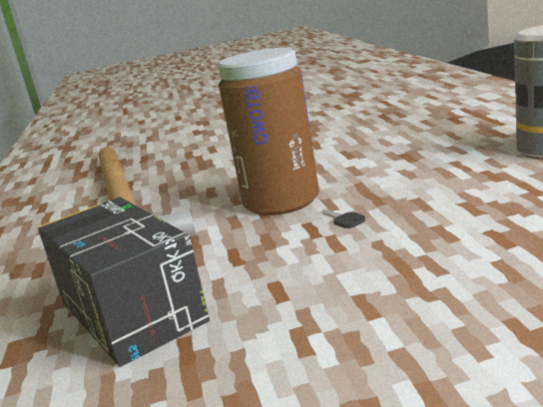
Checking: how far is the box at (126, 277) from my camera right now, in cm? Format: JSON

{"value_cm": 39.3}

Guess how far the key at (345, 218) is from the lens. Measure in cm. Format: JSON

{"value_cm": 55.3}

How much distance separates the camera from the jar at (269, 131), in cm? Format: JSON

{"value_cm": 55.9}

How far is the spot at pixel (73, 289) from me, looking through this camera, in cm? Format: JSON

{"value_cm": 44.1}

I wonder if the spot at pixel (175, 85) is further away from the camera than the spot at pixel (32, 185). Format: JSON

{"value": true}

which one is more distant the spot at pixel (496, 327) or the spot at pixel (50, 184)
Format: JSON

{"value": "spot at pixel (50, 184)"}

